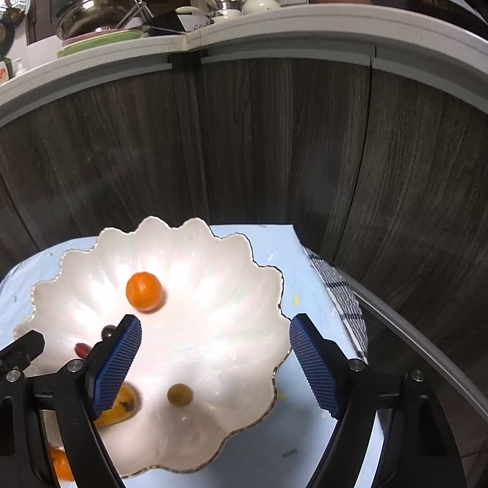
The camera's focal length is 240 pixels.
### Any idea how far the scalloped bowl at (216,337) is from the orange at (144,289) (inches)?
3.7

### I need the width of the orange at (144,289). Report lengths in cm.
4.2

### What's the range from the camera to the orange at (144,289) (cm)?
24.8

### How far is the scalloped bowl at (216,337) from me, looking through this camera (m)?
0.238

